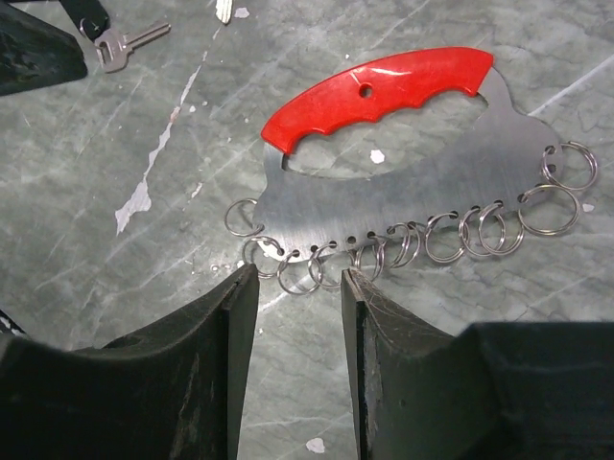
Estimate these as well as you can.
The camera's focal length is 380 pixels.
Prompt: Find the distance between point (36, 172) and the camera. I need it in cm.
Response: ~25.3cm

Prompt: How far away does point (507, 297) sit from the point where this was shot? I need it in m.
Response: ~0.177m

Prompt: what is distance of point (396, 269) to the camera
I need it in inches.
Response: ~7.5in

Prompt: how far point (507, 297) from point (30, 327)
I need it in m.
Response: ~0.303m

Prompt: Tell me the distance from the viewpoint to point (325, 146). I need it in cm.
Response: ~19.9cm

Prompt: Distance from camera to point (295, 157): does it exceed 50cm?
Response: No

